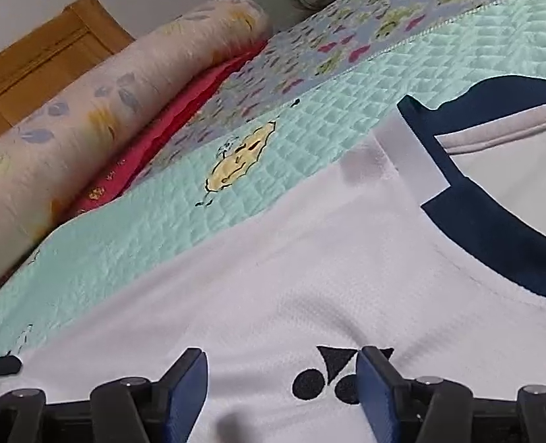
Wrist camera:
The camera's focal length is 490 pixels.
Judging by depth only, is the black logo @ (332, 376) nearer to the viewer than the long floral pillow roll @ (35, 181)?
Yes
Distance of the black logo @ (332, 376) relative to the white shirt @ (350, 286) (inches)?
1.9 in
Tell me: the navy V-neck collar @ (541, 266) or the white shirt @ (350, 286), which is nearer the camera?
The navy V-neck collar
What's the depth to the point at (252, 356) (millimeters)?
186 mm
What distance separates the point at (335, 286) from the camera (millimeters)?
187 mm
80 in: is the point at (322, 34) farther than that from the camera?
No
